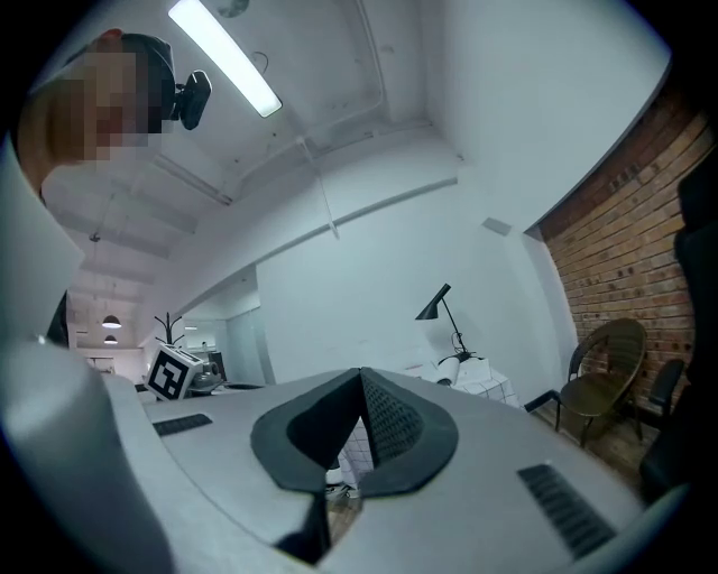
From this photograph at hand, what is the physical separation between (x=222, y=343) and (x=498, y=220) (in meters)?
5.890

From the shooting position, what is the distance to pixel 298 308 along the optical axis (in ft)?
5.037

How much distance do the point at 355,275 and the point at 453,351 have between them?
100.0 centimetres

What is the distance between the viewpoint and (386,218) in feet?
4.838

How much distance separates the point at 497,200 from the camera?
1.084 meters

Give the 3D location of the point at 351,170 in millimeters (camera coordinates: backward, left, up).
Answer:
(-1605, 102, 1214)

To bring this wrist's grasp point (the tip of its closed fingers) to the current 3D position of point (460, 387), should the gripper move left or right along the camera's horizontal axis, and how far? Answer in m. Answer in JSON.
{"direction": "right", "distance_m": 0.458}

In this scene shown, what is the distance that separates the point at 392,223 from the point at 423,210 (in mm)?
314

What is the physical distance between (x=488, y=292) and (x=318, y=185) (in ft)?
6.384

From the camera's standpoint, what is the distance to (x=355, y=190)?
1.547 meters

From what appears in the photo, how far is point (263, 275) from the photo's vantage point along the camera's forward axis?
1733 mm

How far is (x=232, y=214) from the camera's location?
6.728 feet

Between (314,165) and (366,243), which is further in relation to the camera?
(314,165)

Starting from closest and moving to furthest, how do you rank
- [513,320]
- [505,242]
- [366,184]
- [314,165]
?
[513,320] → [505,242] → [366,184] → [314,165]

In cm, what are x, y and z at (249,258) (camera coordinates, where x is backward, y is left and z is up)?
(-177.5, 131.3, 31.2)

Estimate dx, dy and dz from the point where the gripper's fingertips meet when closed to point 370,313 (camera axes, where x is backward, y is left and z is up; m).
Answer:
(-1.252, -0.084, -0.178)

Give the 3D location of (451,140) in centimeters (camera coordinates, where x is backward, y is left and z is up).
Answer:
(-131.8, -93.6, 149.8)

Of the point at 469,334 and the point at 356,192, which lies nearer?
the point at 469,334

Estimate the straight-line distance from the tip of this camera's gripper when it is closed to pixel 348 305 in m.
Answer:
1.321

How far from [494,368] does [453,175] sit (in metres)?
1.696

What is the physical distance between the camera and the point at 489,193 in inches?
43.80

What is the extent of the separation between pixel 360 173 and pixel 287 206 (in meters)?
0.891

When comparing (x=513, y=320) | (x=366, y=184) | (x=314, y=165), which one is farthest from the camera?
(x=314, y=165)

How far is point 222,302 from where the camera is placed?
2.953m

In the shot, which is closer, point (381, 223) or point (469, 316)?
point (469, 316)

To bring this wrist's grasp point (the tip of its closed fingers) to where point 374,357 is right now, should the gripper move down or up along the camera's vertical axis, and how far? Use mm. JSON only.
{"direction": "down", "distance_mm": 522}

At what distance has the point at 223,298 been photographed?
2.834 metres
